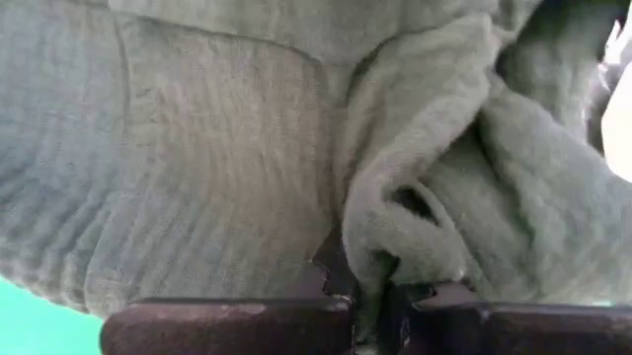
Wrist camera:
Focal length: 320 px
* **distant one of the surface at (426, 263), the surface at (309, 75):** The surface at (309, 75)
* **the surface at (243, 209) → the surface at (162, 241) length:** 3.3 cm
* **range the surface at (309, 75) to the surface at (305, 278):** 7.5 cm
